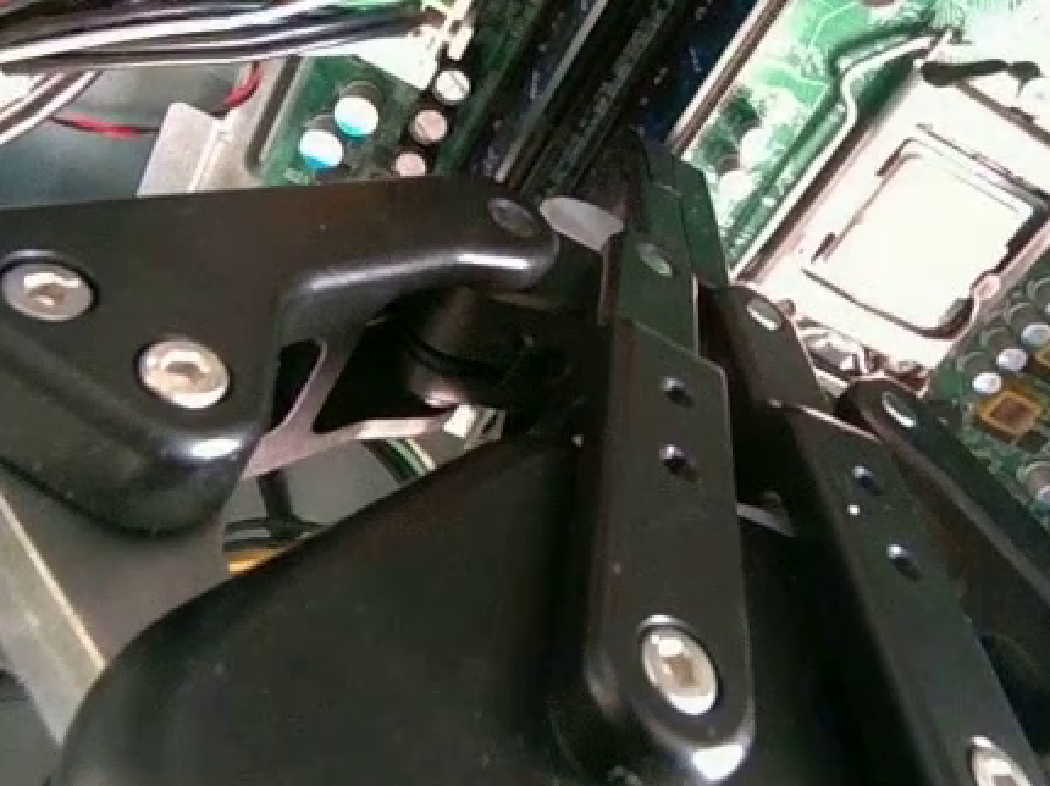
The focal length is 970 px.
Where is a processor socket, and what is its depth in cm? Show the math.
Location: (919, 220)
Opposite edges: (822, 323), (1024, 117)
Size in the image = sqrt((1024 - 822)^2 + (323 - 117)^2) = 289 px
True size ≈ 5.5 cm
Depth = focal length * true size / size in the image = 970 * 5.5 / 289 = 18.5 cm
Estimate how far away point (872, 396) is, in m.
0.123
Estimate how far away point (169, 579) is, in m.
0.069
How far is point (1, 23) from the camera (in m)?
0.117
